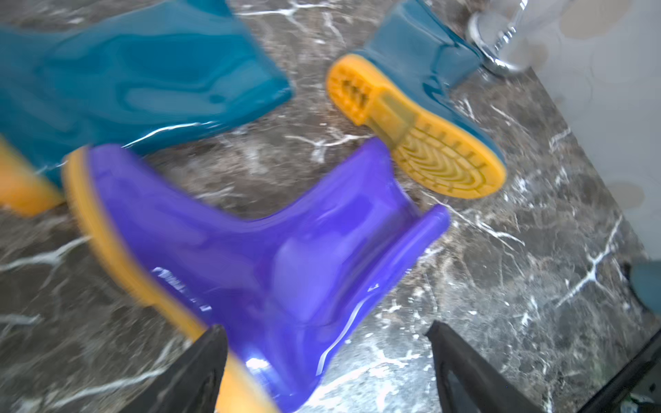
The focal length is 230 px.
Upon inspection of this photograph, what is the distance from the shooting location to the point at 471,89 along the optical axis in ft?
1.364

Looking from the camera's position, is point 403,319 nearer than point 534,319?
Yes

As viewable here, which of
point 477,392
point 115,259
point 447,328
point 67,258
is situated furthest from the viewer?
point 67,258

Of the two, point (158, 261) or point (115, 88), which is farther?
point (115, 88)

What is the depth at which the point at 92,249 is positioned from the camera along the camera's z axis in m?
0.207

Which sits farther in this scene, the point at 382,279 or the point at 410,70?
the point at 410,70

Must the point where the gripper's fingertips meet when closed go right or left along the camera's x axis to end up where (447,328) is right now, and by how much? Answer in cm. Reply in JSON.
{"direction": "right", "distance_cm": 4.6}

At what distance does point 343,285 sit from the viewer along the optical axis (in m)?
0.237

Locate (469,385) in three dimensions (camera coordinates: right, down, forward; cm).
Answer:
(4.4, 5.1, 7.0)

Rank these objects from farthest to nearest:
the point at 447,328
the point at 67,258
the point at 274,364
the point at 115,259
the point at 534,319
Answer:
the point at 534,319, the point at 67,258, the point at 274,364, the point at 115,259, the point at 447,328

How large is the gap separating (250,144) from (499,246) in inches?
14.18

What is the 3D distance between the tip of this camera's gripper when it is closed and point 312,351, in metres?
0.121

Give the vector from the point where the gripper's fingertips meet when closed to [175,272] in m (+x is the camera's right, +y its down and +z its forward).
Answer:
(-0.103, -0.009, 0.061)

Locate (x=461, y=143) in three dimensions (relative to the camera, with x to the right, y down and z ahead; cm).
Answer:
(14.3, -6.3, 24.7)

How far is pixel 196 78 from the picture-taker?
24.8 cm

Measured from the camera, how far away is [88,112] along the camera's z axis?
0.636 ft

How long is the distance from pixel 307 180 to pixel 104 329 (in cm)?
22.4

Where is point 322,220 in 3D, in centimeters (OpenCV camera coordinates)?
(-0.6, 1.4, 24.6)

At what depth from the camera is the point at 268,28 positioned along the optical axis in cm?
33.8

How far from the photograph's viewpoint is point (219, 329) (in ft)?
0.292

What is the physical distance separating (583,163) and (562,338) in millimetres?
323

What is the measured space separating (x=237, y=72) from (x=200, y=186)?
13.2cm

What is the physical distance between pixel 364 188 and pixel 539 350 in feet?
0.972

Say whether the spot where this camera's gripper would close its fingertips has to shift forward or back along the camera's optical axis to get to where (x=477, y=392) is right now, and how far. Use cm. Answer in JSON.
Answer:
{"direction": "back", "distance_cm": 2.8}

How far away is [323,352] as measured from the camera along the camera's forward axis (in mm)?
200

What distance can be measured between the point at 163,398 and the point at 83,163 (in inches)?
6.55

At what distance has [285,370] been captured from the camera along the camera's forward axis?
175 mm
